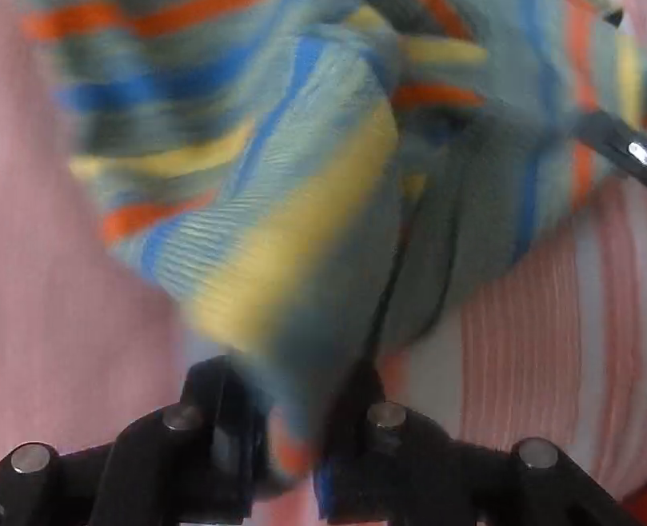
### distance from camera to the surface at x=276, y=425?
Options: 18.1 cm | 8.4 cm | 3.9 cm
8.4 cm

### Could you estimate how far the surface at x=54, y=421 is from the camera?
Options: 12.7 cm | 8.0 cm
12.7 cm

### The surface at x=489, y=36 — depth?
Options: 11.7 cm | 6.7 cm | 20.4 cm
20.4 cm

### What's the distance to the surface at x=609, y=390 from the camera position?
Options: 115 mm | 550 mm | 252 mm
252 mm

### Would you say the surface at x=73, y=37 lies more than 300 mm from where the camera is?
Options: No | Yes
No

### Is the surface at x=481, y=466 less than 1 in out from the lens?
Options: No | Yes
No

